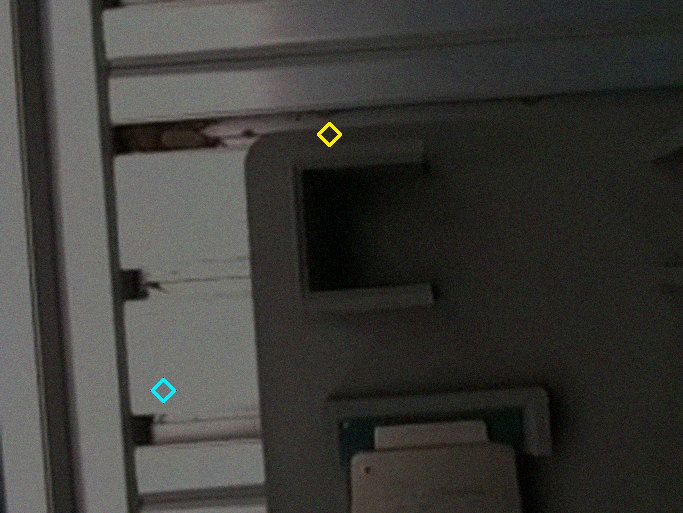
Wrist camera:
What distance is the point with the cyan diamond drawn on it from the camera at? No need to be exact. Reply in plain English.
The camera is separated from the point with the cyan diamond drawn on it by 11 inches.
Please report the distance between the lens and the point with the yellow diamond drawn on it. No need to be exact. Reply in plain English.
Measured from the camera, the point with the yellow diamond drawn on it is 10 inches away.
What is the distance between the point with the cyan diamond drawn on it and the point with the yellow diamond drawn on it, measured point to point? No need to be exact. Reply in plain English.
The real-world distance between the point with the cyan diamond drawn on it and the point with the yellow diamond drawn on it is approximately 3 inches.
